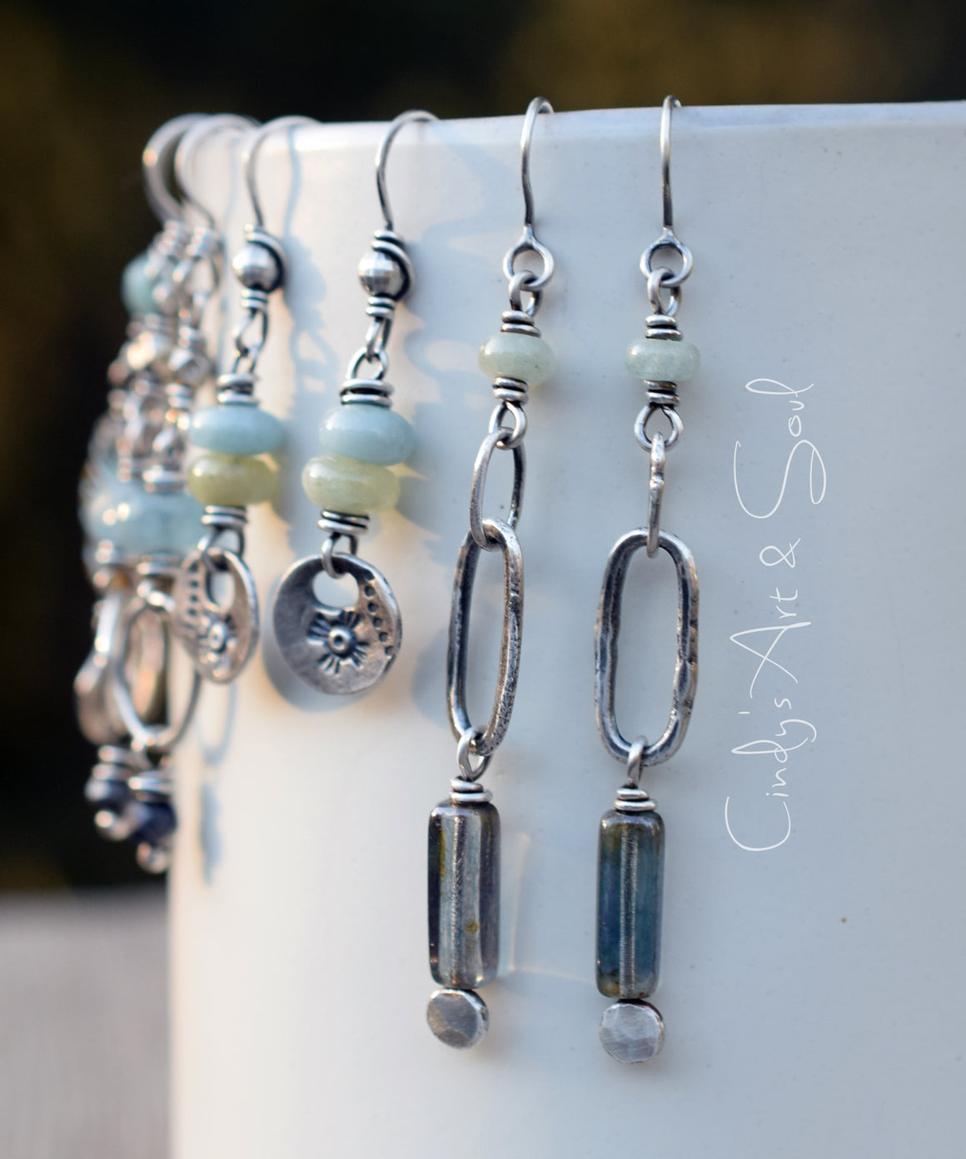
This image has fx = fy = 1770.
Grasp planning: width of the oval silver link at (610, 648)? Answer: around 0.8cm
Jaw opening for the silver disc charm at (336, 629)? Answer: around 1.2cm
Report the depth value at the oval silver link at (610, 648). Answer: around 14.0cm
